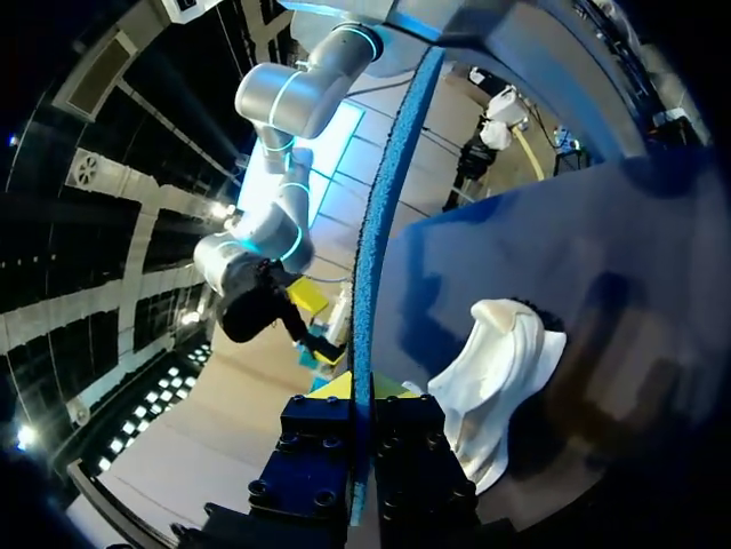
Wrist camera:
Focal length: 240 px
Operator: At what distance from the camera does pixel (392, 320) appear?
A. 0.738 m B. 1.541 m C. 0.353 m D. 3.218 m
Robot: A. 0.738 m
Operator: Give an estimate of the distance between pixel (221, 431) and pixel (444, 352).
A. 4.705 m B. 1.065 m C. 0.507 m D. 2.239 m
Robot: D. 2.239 m
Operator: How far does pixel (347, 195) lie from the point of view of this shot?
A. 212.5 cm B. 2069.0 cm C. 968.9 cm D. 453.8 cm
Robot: A. 212.5 cm
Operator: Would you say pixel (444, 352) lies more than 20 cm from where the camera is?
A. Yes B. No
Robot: A. Yes
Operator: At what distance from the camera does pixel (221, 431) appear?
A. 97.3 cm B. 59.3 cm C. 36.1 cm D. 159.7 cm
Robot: D. 159.7 cm
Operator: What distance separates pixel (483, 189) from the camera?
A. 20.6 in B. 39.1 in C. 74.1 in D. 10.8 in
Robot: C. 74.1 in
